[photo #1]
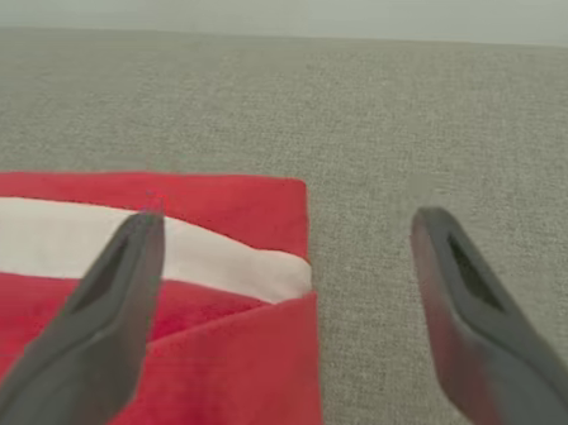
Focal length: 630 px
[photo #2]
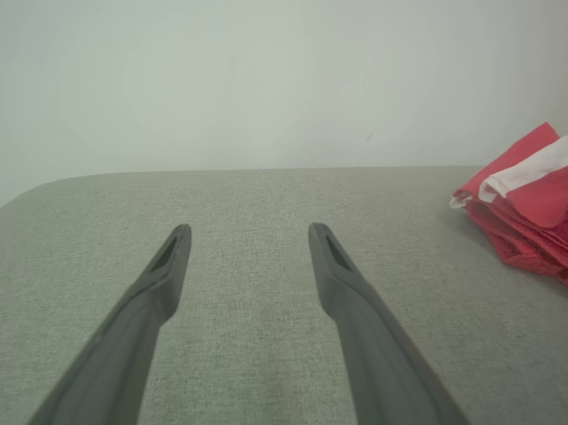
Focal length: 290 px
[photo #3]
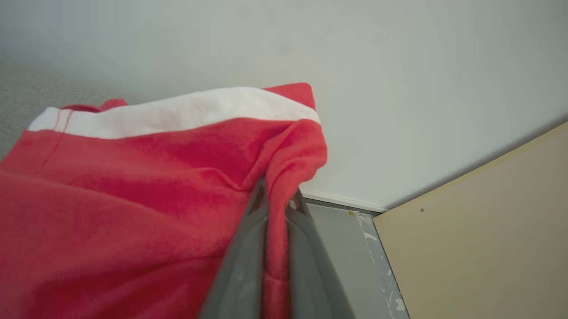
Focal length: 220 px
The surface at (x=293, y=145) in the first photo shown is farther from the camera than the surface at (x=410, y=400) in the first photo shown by 9.9 centimetres.
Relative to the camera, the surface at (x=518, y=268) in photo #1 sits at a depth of 21.7 centimetres.
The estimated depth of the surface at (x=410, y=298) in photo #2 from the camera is 22.4 centimetres.
